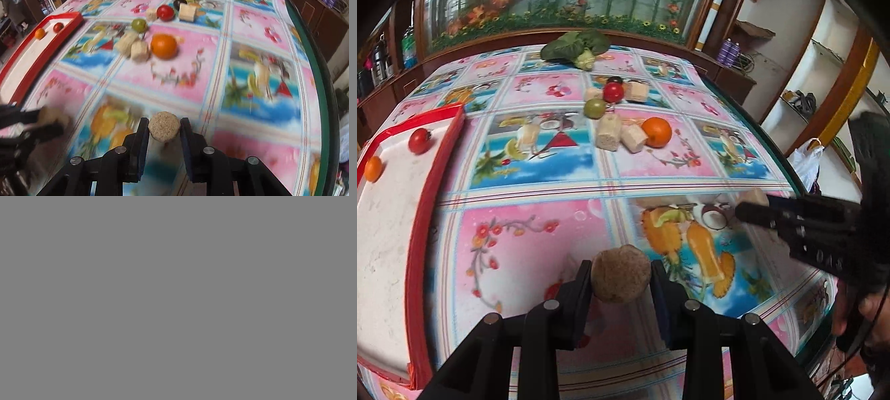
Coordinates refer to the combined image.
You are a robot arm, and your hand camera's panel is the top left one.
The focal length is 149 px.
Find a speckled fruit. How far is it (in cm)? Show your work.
Position in the image: (164, 126)
Edge pixels: (149, 122), (179, 131)
Span in pixels = √((179 - 149)² + (131 - 122)²) = 31 px
Physical span ≈ 2.3 cm
Distance from the camera = focal length × physical span / span in pixels = 149 × 2.3 / 31 = 11.1 cm
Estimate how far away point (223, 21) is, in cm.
24.9
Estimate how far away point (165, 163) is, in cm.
13.1
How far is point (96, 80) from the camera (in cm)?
20.0
